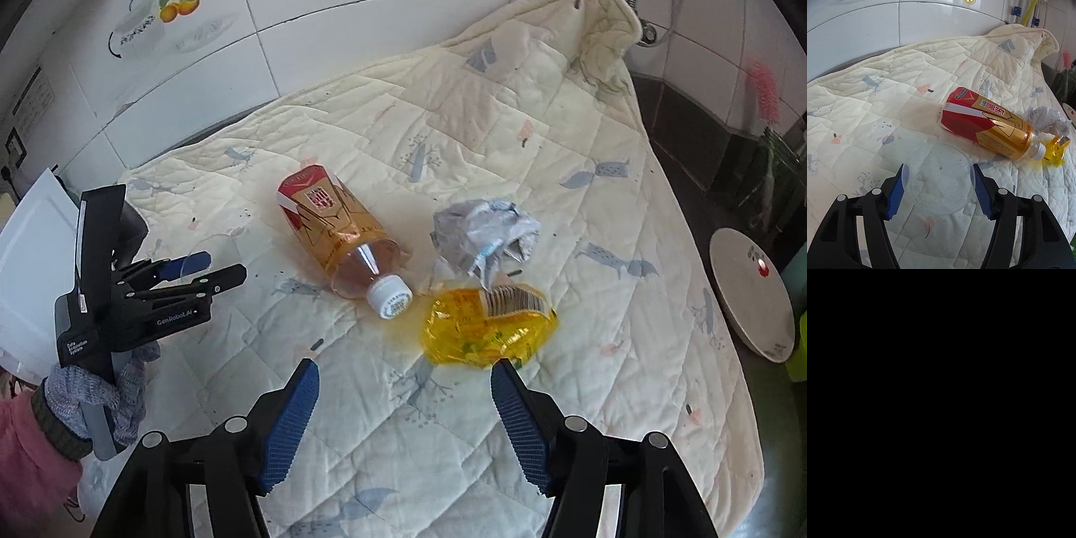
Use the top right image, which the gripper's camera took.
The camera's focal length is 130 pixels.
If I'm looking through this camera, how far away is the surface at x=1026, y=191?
Approximately 15.3 centimeters.

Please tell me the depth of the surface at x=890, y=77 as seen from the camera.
Approximately 21.9 centimeters.

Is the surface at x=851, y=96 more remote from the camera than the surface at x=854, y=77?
Yes.

